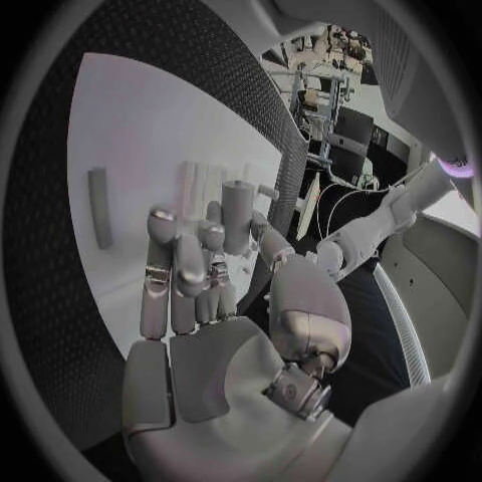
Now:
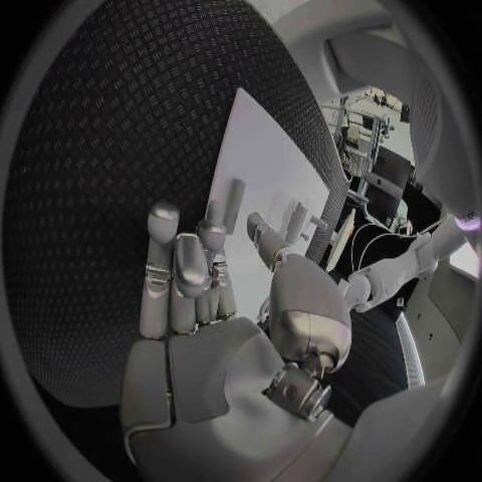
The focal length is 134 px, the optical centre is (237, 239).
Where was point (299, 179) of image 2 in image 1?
[226, 141]
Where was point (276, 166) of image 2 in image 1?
[175, 130]
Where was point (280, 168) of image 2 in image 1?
[184, 131]
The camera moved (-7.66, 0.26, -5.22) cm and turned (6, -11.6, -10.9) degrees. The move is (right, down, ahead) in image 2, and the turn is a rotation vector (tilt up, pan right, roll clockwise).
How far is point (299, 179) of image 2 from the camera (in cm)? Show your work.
In image 1: (226, 141)
Lens distortion: too large to triangulate
Estimated depth: about 22.2 cm
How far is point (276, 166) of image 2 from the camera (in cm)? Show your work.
In image 1: (175, 130)
Lens distortion: too large to triangulate
Estimated depth: about 17.5 cm
